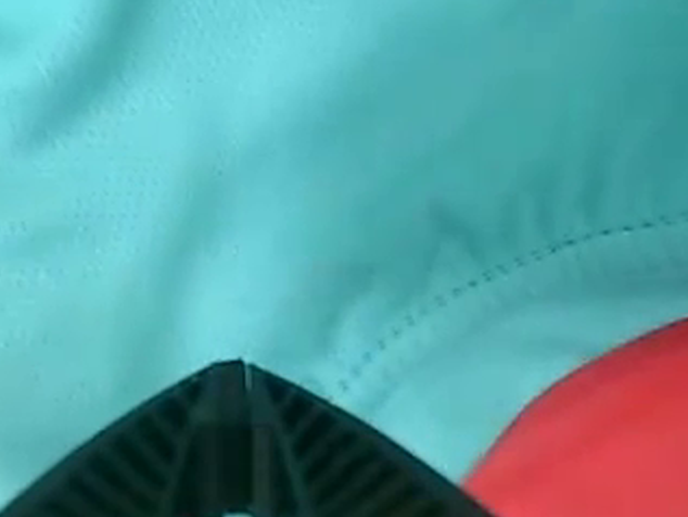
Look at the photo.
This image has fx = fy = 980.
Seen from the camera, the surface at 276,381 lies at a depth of 12.2 centimeters.
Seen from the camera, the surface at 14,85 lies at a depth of 12.5 centimeters.
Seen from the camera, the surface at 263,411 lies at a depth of 11.6 centimeters.
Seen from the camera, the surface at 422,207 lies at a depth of 15.0 centimeters.
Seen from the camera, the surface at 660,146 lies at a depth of 14.8 centimeters.
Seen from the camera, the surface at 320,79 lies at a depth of 13.9 centimeters.
